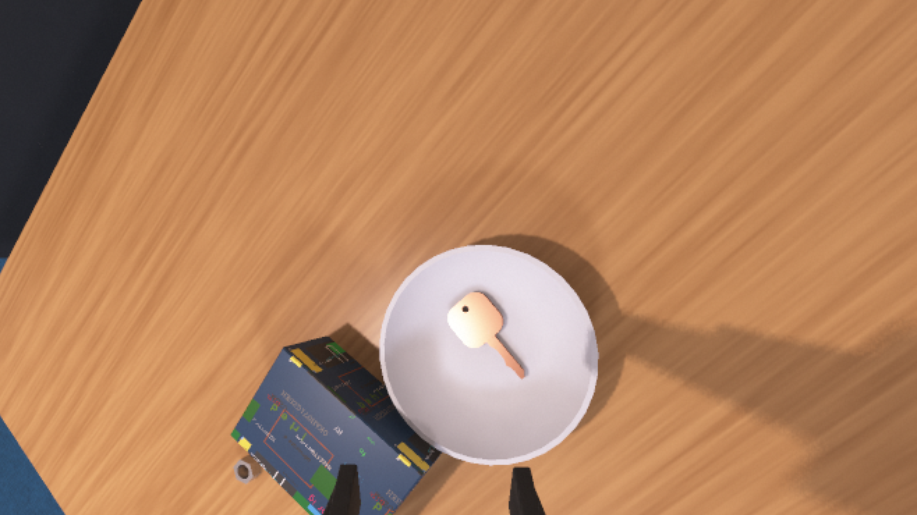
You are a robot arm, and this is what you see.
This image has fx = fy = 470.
Measured against the claw, the box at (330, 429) lies left.
Taken left-right from the claw, the surface at (495, 415) is located 4 cm to the right.
Measured sideways from the fingers, the position of the nut is 14 cm to the left.
In the left-right direction, the key is displaced from the claw by 3 cm to the right.
Straight-line range from the fingertips to the bowl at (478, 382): 14 cm.
